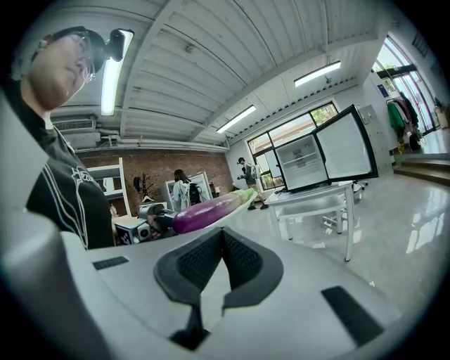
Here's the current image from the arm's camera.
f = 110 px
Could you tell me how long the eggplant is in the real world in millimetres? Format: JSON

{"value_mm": 150}

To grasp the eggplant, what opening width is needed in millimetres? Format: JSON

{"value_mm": 37}

